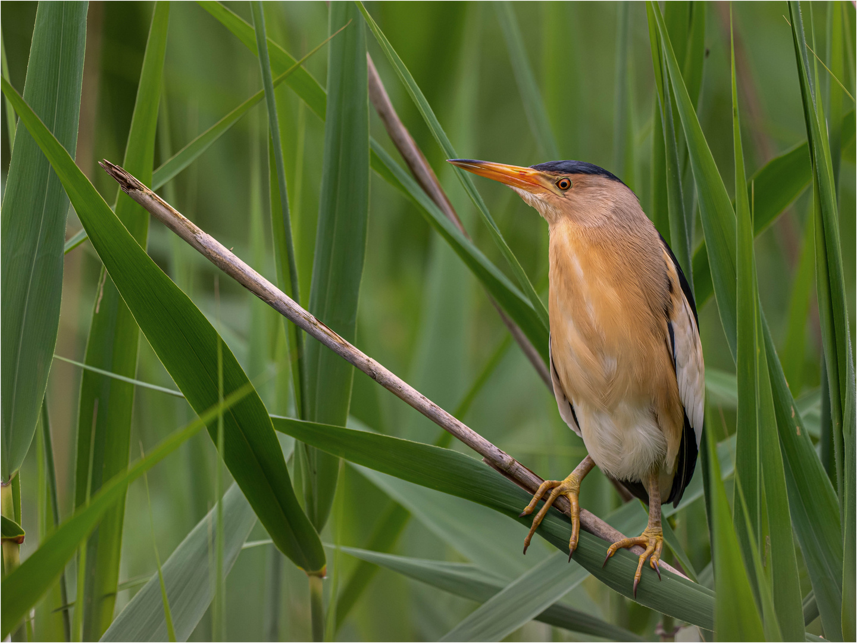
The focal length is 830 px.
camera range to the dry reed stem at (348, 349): 44.2 cm.
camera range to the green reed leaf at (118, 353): 51.0 cm.
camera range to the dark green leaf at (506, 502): 46.0 cm.
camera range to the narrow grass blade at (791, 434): 44.8 cm.
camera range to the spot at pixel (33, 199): 45.3 cm.
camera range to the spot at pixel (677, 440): 53.3 cm.
